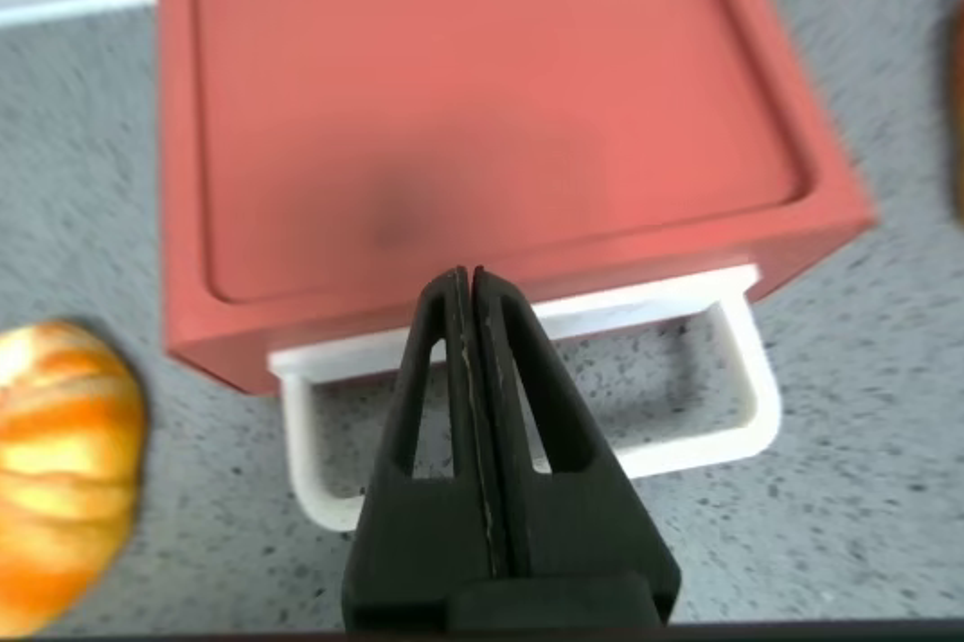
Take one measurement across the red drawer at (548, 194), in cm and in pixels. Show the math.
True span ≈ 19.6 cm
Endpoints: (162, 194), (869, 194)
Span in pixels = 869 − 162 = 707 px
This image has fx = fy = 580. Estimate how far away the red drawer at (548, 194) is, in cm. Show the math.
Distance = focal length × true span / span in pixels = 580 × 19.6 / 707 = 16.1 cm
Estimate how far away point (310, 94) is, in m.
0.183
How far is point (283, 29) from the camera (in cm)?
19.3
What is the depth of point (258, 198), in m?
0.170
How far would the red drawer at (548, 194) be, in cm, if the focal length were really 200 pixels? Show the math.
Distance = focal length × true span / span in pixels = 200 × 19.6 / 707 = 5.5 cm
